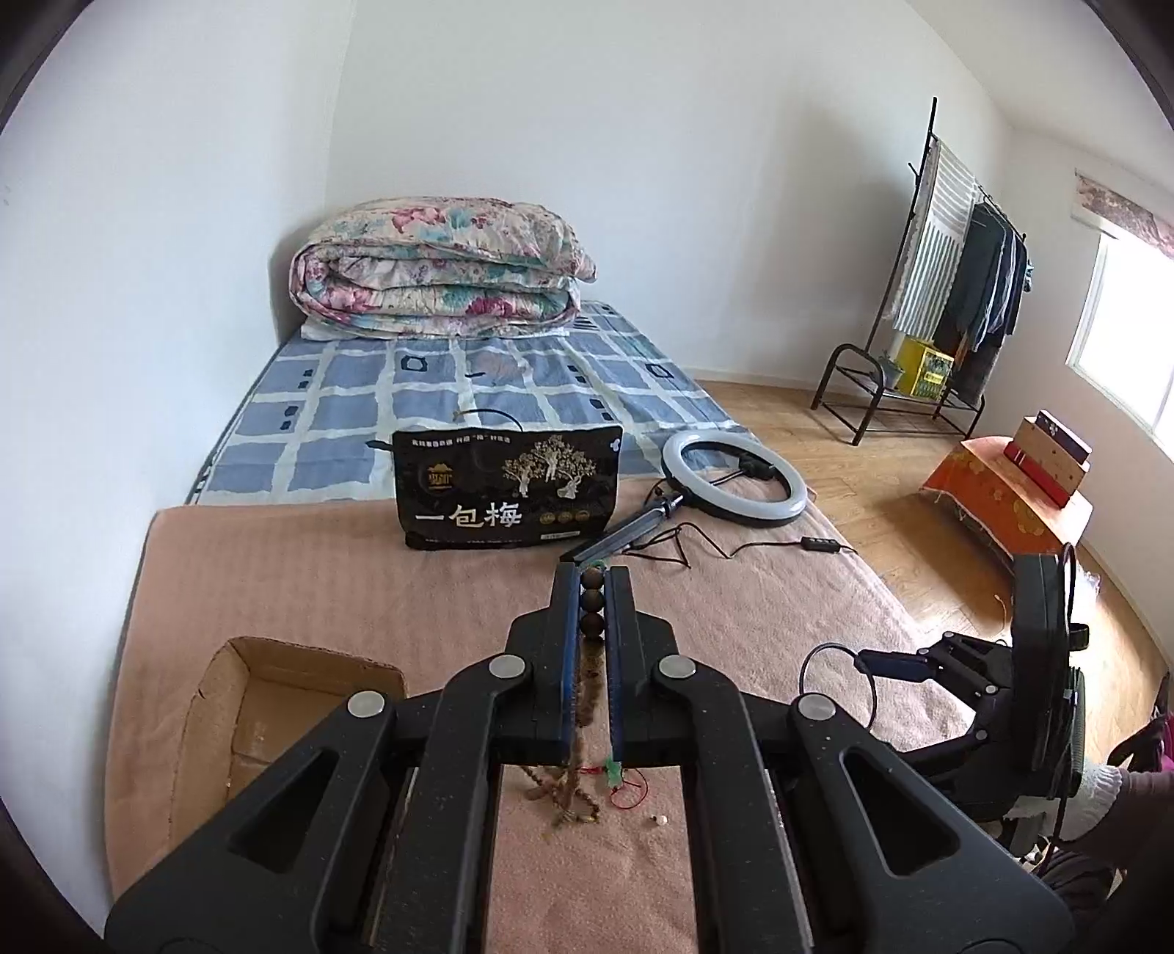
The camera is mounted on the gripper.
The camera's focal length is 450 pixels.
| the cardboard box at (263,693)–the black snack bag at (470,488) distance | 294 mm. |
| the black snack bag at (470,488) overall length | 233 mm. |
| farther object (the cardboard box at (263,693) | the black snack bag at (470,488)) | The black snack bag. |
